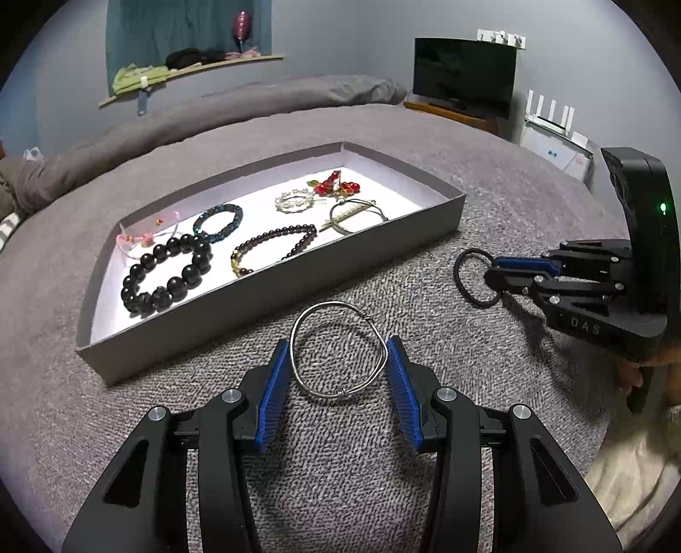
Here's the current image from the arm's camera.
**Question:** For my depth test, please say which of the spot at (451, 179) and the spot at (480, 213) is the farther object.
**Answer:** The spot at (451, 179).

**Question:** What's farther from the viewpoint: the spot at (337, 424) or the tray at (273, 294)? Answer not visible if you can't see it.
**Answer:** The tray at (273, 294).

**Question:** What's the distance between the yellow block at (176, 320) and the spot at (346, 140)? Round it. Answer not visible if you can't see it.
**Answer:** not visible

